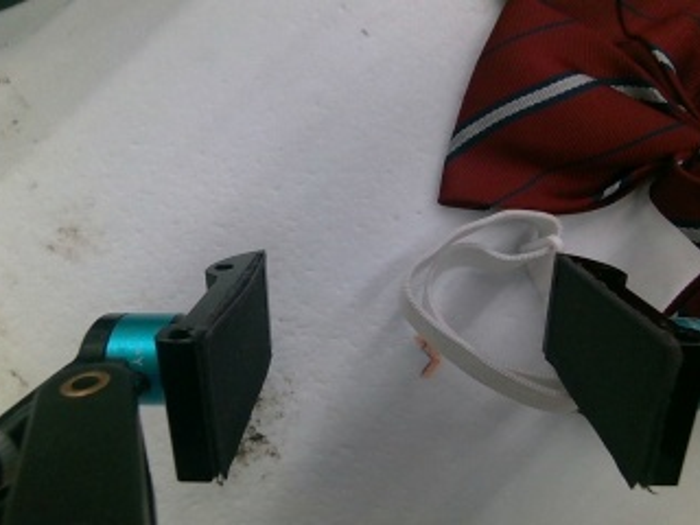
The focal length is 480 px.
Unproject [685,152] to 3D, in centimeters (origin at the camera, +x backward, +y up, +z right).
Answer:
(-11.3, 2.7, 8.2)

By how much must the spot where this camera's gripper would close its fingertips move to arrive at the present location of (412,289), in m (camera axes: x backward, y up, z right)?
(-0.017, 0.000, 0.004)

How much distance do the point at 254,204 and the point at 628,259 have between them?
105 mm

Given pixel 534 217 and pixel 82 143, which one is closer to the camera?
pixel 534 217

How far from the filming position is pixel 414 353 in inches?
5.05

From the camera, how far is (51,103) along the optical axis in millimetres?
148

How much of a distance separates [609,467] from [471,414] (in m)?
0.037

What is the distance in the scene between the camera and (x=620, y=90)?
12.0cm

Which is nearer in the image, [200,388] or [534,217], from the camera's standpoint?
[200,388]

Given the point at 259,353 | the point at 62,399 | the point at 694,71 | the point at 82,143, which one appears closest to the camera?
the point at 62,399

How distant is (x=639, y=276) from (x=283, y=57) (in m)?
0.119

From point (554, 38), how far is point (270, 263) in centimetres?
9.8

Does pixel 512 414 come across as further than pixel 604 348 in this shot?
Yes

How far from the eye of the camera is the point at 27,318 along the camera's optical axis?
0.140 metres

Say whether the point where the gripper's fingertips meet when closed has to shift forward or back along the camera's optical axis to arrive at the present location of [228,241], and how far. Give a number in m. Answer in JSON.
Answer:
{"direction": "forward", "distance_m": 0.024}

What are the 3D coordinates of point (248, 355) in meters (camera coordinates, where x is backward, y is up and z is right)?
(-0.089, -0.017, -0.019)

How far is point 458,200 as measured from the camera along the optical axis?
129 millimetres

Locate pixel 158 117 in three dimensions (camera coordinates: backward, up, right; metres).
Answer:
(-0.144, 0.044, -0.057)

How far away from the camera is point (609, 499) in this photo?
0.119m

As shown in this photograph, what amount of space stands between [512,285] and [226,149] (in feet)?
0.298

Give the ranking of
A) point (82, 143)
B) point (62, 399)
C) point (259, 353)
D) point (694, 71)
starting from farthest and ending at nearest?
point (82, 143)
point (694, 71)
point (259, 353)
point (62, 399)

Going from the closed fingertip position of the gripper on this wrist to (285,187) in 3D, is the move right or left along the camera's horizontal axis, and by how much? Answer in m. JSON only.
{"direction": "left", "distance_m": 0.031}

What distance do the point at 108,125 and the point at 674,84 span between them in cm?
15.9

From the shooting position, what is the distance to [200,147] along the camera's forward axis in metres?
0.142

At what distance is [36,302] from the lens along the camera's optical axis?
0.460 feet

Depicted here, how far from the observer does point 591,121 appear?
4.55 inches

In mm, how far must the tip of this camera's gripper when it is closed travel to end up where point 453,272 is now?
24
